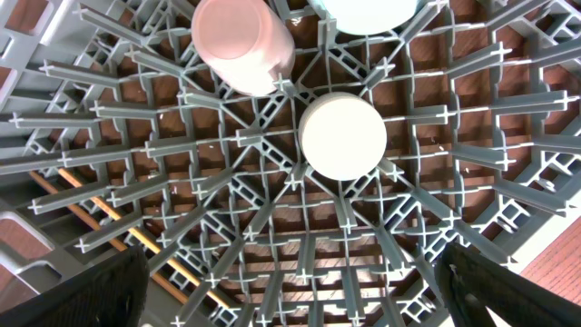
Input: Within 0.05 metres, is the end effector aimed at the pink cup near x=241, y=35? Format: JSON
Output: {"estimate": false}
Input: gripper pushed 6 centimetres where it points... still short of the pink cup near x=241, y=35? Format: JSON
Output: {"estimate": true}
